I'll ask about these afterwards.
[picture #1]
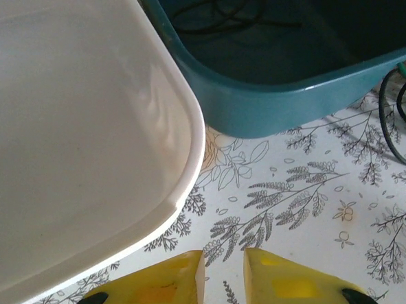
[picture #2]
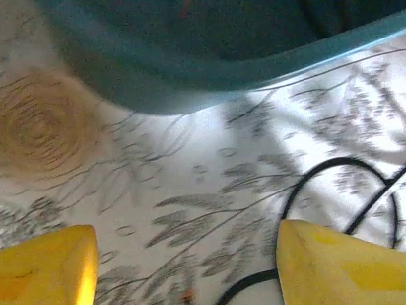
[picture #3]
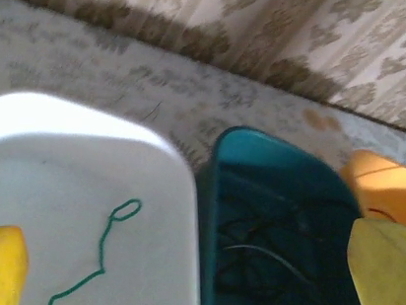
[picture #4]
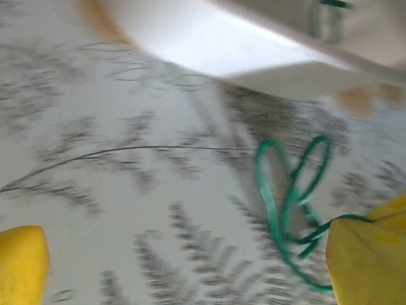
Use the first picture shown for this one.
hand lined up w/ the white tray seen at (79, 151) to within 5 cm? no
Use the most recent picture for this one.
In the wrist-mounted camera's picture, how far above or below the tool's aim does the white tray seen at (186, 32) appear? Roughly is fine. up by 3 cm
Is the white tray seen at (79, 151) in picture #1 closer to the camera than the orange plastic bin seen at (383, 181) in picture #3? yes
